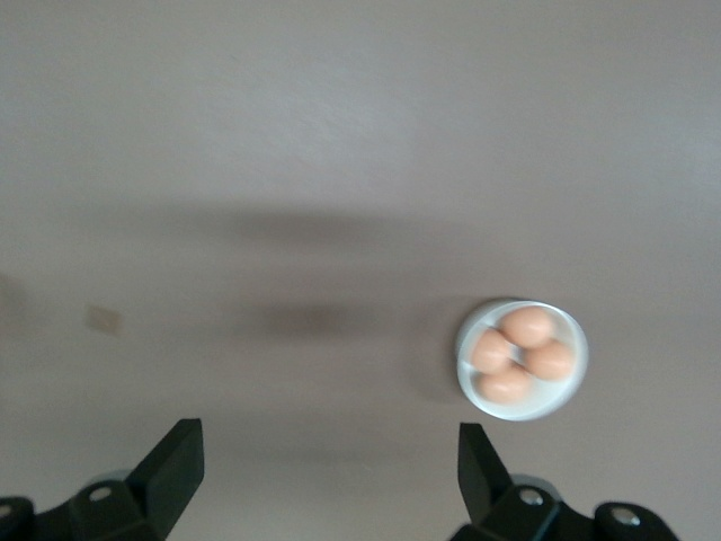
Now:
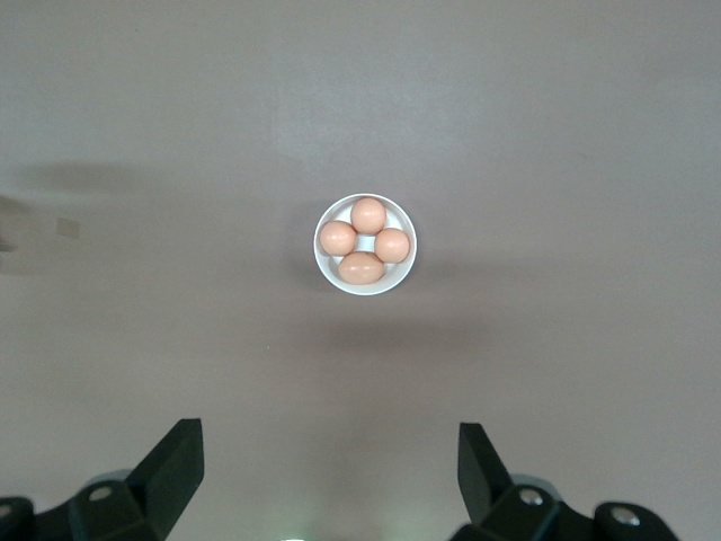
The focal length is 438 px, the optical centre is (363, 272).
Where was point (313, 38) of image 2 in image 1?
[473, 98]
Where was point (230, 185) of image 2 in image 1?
[342, 273]
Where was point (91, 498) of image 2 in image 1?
on the gripper
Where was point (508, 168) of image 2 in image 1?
[667, 269]
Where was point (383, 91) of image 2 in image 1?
[547, 172]
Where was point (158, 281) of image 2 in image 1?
[229, 390]
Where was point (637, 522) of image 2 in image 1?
on the gripper
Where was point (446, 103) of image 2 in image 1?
[615, 191]
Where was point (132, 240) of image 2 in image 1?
[198, 338]
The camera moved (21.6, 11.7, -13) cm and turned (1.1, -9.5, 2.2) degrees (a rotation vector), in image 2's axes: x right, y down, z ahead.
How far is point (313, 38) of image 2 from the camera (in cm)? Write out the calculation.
Match in image 1: (473, 98)
Lens distortion: small
With the camera's turn undone = (473, 98) rotated by (-1.1, 9.5, -2.2) degrees = (546, 92)
Shift in x = 546 - 313 = 233 px
Pixels from centre = 546 - 363 = 183 px
Depth = (focal length × move right - pixels from centre × move ahead) / shift = (438 × 21.6 - 183 × (-13)) / 233 = (9460.8 - (-2379)) / 233 = 11839.8 / 233 = 50.8 cm
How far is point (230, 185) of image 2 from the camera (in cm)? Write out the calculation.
Match in image 1: (342, 273)
Lens distortion: small
With the camera's turn undone = (342, 273) rotated by (-1.1, 9.5, -2.2) degrees = (415, 281)
Shift in x = 415 - 230 = 185 px
Pixels from centre = 415 - 363 = 52 px
Depth = (focal length × move right - pixels from centre × move ahead) / shift = (438 × 21.6 - 52 × (-13)) / 185 = (9460.8 - (-676)) / 185 = 10136.8 / 185 = 54.8 cm
